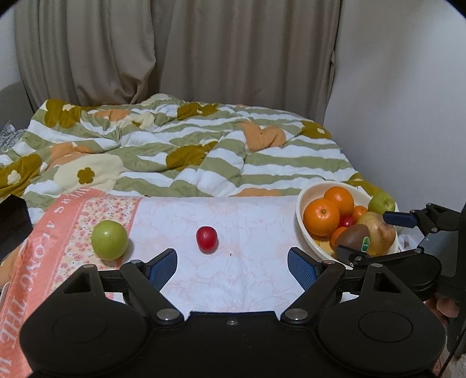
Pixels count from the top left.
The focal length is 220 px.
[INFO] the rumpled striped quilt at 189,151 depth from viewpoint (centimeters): 76
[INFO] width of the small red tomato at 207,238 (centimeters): 3
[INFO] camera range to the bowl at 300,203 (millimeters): 338
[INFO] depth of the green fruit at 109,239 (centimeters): 25
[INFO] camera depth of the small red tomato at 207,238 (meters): 0.29
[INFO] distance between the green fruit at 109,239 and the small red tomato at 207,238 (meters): 0.13
